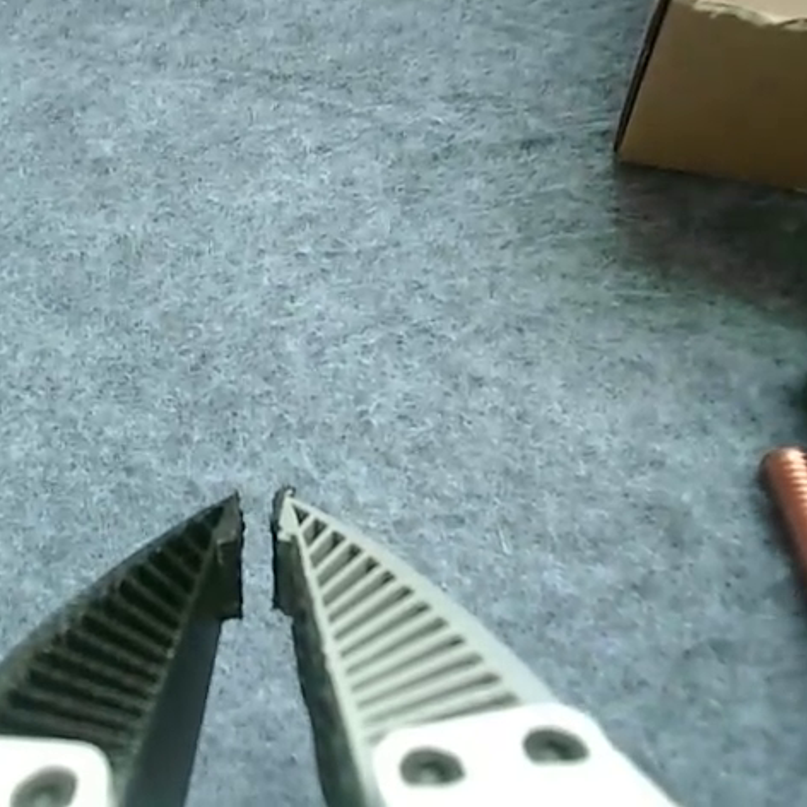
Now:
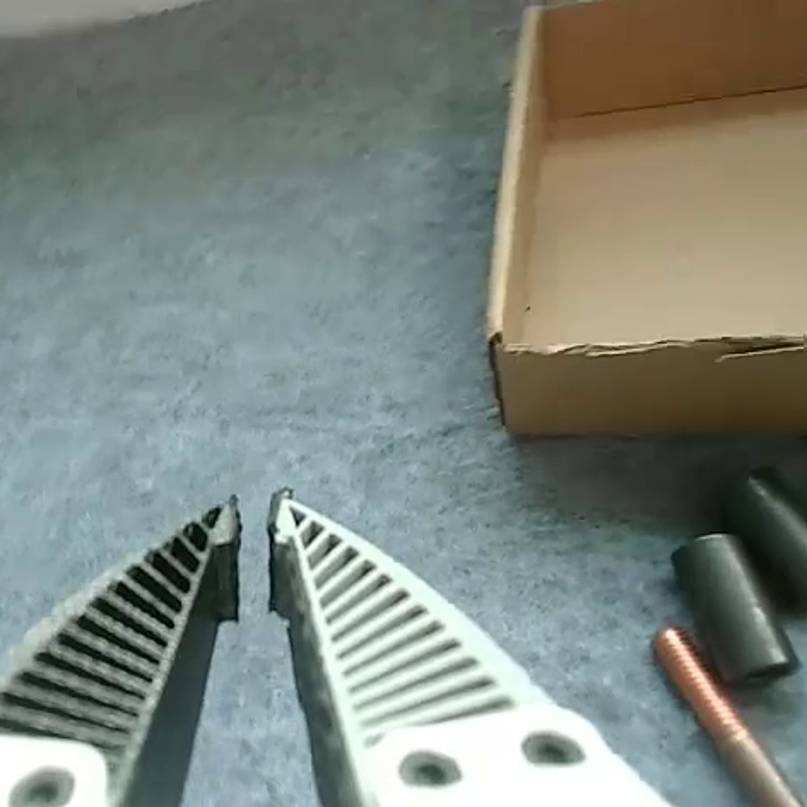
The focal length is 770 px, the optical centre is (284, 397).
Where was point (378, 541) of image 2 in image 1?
[408, 274]
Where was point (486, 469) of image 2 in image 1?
[575, 202]
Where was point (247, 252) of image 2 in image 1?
out of view
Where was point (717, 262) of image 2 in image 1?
out of view
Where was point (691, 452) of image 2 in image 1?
out of view
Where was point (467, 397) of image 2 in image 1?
[567, 101]
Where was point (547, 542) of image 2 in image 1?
[640, 312]
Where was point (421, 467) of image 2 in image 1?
[485, 185]
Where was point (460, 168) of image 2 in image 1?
out of view
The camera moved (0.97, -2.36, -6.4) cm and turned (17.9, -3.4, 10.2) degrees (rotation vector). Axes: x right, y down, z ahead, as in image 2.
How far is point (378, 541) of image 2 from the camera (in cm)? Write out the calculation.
Same point in image 1: (408, 274)
Lens distortion: small
Corrected for the turn = (408, 274) rotated by (-17.9, 3.4, -10.2) degrees = (452, 491)
Parallax in x = 452 - 378 = 74 px
Pixels from centre = 452 - 284 = 168 px
Depth = (focal length * move right - pixels from centre * move ahead) / parallax = (770 * 0.97 - 168 * (-6.4)) / 74 = (746.9 - (-1075.2)) / 74 = 1822.1 / 74 = 24.6 cm
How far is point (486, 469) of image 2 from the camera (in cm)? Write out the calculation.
Same point in image 1: (575, 202)
Lens distortion: small
Corrected for the turn = (575, 202) rotated by (-17.9, 3.4, -10.2) degrees = (598, 392)
Parallax in x = 598 - 486 = 112 px
Pixels from centre = 598 - 284 = 314 px
Depth = (focal length * move right - pixels from centre * move ahead) / parallax = (770 * 0.97 - 314 * (-6.4)) / 112 = (746.9 - (-2009.6)) / 112 = 2756.5 / 112 = 24.6 cm
